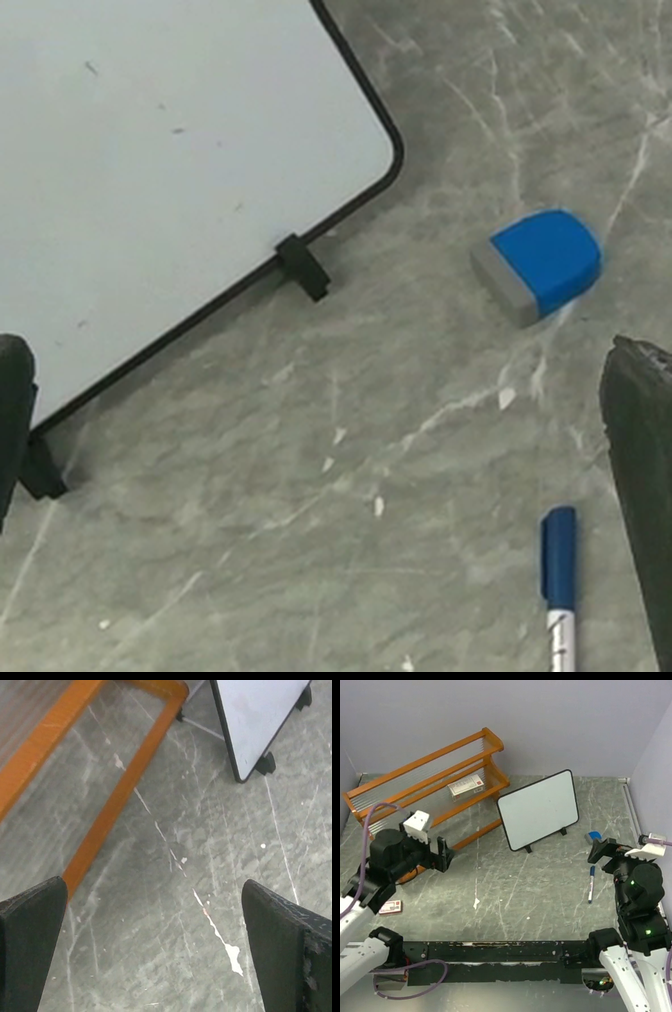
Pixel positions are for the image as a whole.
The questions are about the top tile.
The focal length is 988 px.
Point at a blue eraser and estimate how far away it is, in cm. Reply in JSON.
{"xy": [536, 266], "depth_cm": 46.0}
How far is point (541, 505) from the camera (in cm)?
41.5
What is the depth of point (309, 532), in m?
0.429
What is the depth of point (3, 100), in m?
0.429
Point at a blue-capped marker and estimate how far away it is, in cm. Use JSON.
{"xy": [557, 653], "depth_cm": 37.4}
